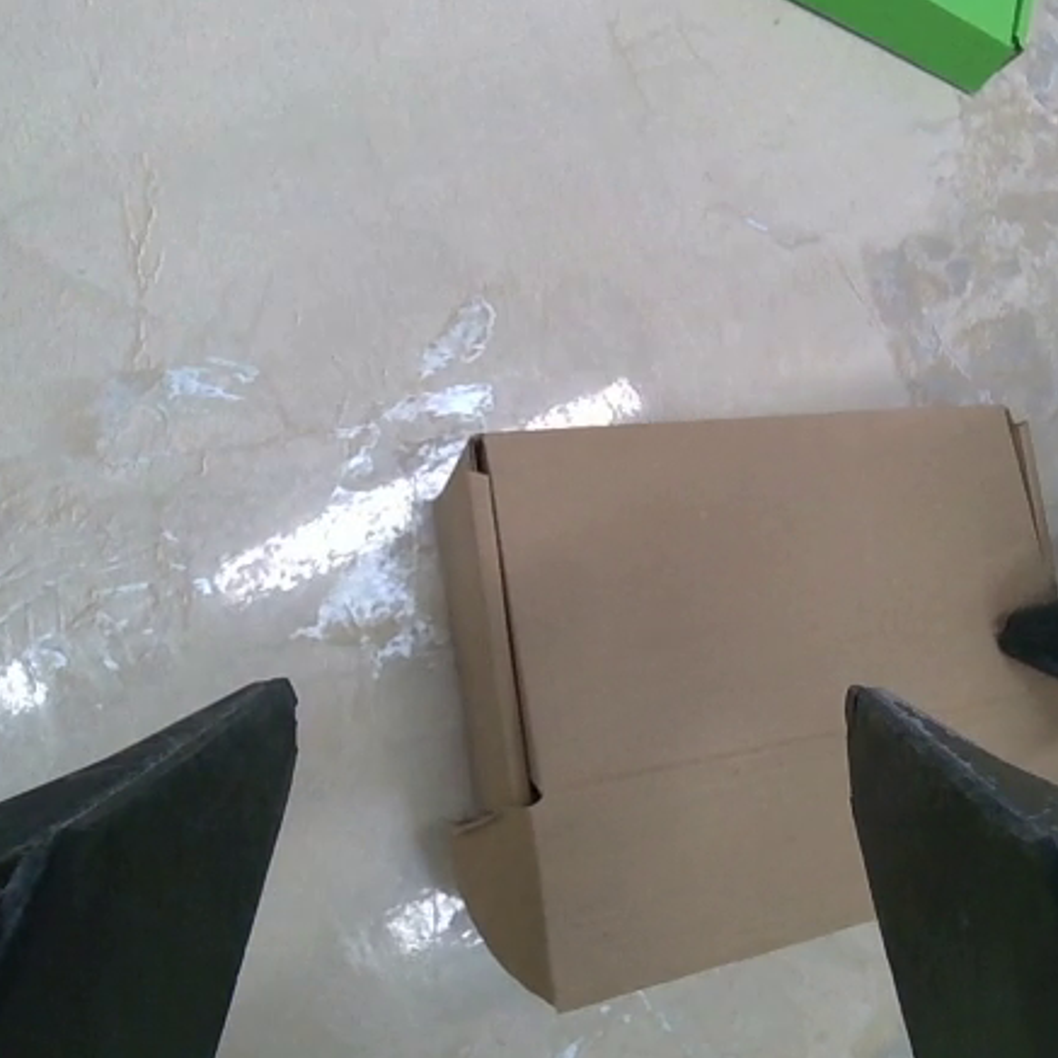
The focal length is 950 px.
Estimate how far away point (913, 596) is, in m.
0.273
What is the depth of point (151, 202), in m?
0.266
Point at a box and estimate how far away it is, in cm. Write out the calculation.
Position in the image: (676, 594)
Endpoints: (750, 420), (782, 945)
Span in the image = √((782 - 750)² + (945 - 420)²) = 526 px
Actual span ≈ 13.9 cm
Depth = focal length × actual span / span in the image = 950 × 13.9 / 526 = 25.1 cm
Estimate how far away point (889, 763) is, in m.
0.123
